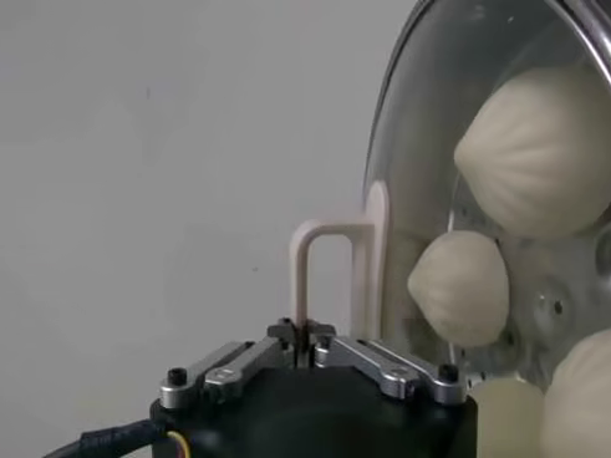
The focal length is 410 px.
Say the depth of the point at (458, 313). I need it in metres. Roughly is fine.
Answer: 0.26 metres.
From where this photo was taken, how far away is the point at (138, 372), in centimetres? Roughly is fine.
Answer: 55 centimetres.
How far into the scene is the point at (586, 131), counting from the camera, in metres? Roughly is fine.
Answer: 0.17 metres.
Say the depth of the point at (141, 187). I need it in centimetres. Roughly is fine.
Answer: 51 centimetres.
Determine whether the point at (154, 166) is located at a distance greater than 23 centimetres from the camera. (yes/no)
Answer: Yes.
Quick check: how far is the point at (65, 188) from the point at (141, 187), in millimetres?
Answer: 97 millimetres.
